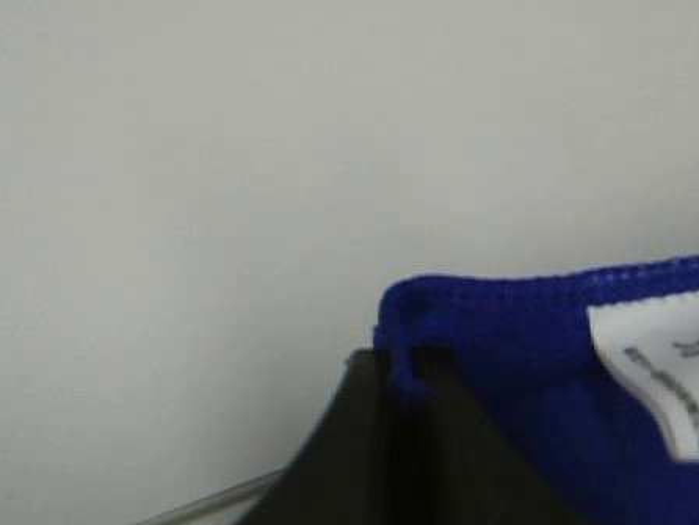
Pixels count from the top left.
* **distance camera to the point at (311,10):** 0.301 m.
* **depth of the point at (174,311):** 0.224 m.
* **which nearer the point at (129,97) or the point at (65,271):** The point at (65,271).
* **Euclidean distance the point at (65,271) to the point at (174,311):** 0.037 m.
